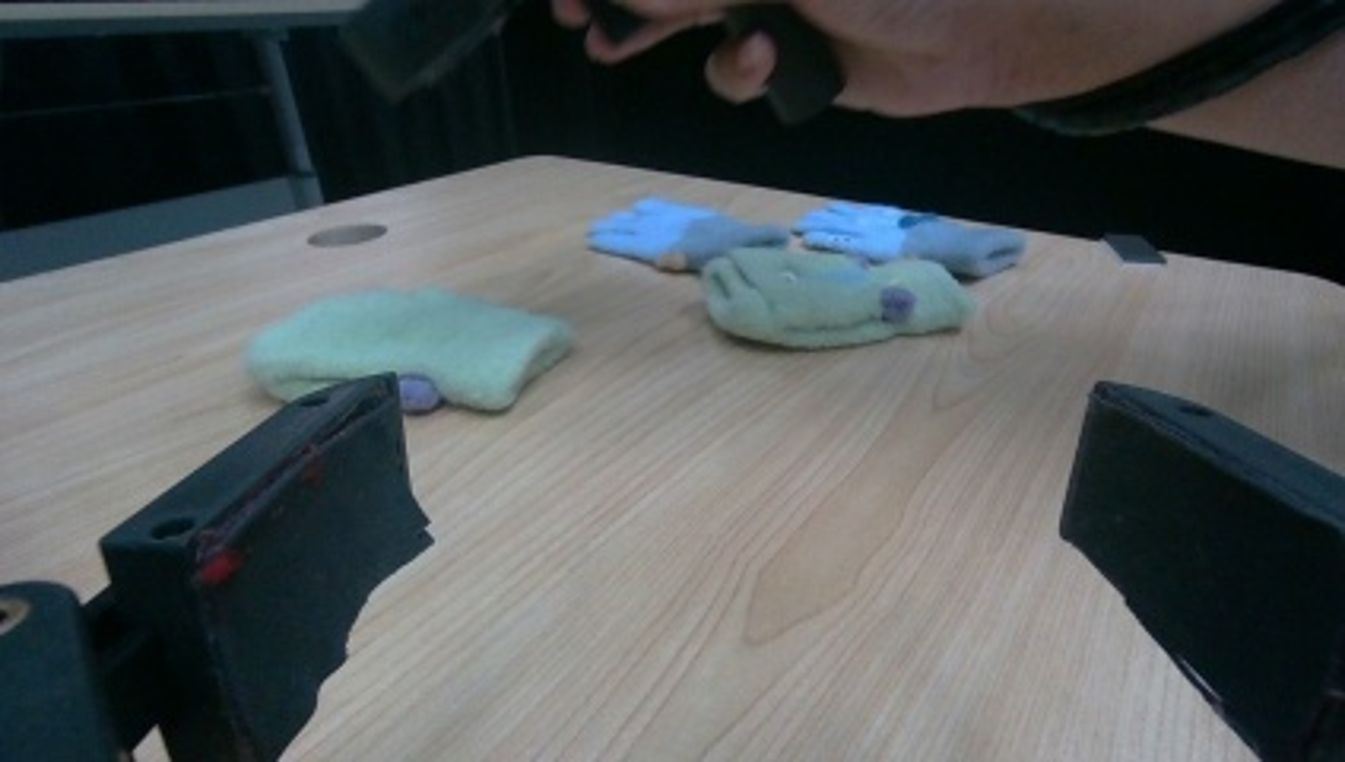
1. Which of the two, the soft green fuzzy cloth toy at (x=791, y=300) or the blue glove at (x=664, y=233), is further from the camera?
The blue glove
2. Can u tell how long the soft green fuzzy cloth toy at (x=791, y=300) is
119 mm
